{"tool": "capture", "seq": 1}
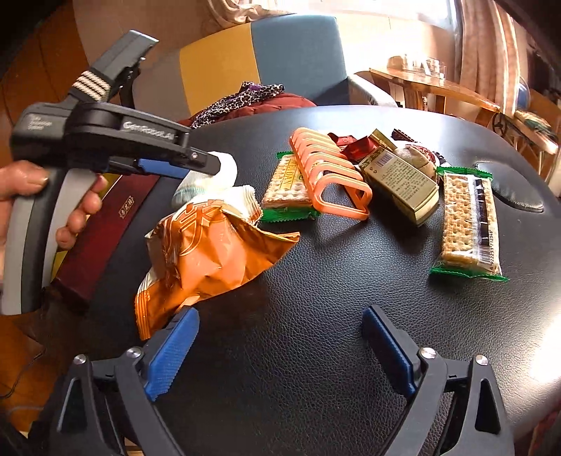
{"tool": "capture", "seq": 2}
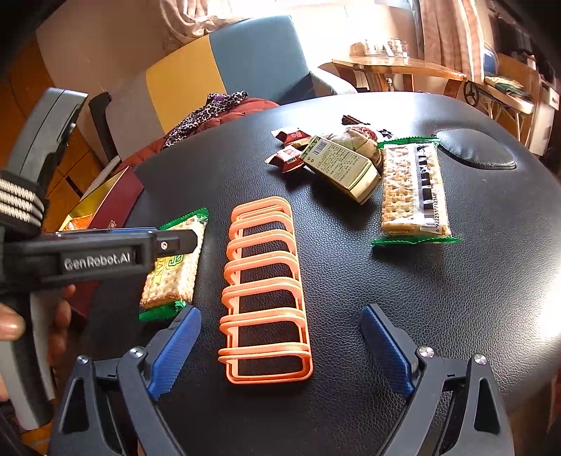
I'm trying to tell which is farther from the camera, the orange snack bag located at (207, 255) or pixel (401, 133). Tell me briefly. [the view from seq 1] Farther: pixel (401, 133)
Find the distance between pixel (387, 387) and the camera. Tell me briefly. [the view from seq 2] Roughly 0.088 meters.
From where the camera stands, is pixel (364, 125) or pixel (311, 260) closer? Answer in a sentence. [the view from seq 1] Pixel (311, 260) is nearer the lens.
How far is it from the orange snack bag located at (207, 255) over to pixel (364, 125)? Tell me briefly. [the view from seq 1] Around 0.321 meters.
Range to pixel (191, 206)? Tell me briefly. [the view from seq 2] About 0.244 meters.
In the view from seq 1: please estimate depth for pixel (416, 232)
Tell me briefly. 0.149 meters, roughly.
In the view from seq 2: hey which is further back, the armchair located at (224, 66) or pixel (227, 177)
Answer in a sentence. The armchair located at (224, 66), it's more distant.
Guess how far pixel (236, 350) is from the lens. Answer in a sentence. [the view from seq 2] The depth is 0.100 meters.
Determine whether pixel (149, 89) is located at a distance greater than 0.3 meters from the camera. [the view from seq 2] yes
